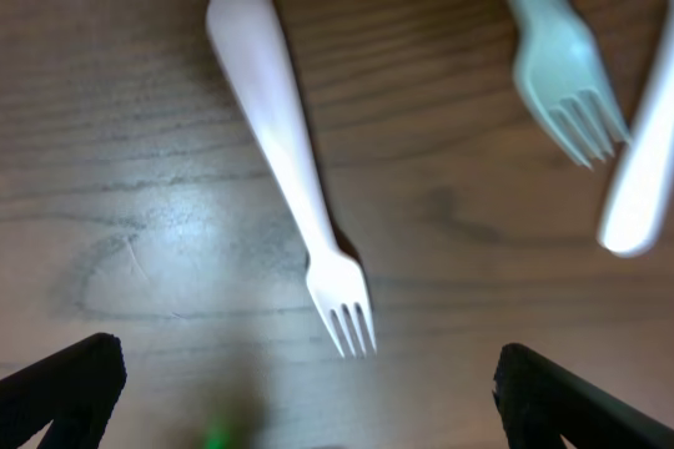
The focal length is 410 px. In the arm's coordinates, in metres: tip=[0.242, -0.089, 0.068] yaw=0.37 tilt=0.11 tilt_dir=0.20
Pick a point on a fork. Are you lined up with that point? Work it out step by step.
Fork: pixel (563, 86)
Spot straight below the gripper: (285, 219)
Error right in the picture ≈ 0.105 m
Error up in the picture ≈ 0.053 m
Picture right, in the arm's axes = (cos(yaw), sin(yaw)) = (cos(0.37), sin(0.37)) = (0.932, 0.362)
Picture up, in the arm's axes = (-sin(yaw), cos(yaw)) = (-0.362, 0.932)
Move = error right · picture right + error up · picture up = 0.105 · (0.932, 0.362) + 0.053 · (-0.362, 0.932) = (0.079, 0.087) m
Goal = tip + move = (0.242, -0.089) + (0.079, 0.087) = (0.321, -0.002) m
Distance to move = √(0.079² + 0.087²) = 0.118 m
Lined up (within 0.02 m)? 0.118 ≥ 0.02, so no
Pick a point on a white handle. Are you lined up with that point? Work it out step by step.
White handle: pixel (635, 207)
Spot straight below the gripper: (285, 219)
Error right in the picture ≈ 0.155 m
Error up in the picture ≈ 0.001 m
Picture right, in the arm's axes = (cos(yaw), sin(yaw)) = (cos(0.37), sin(0.37)) = (0.932, 0.362)
Picture up, in the arm's axes = (-sin(yaw), cos(yaw)) = (-0.362, 0.932)
Move = error right · picture right + error up · picture up = 0.155 · (0.932, 0.362) + 0.001 · (-0.362, 0.932) = (0.144, 0.057) m
Goal = tip + move = (0.242, -0.089) + (0.144, 0.057) = (0.386, -0.032) m
Distance to move = √(0.144² + 0.057²) = 0.155 m
Lined up (within 0.02 m)? 0.155 ≥ 0.02, so no
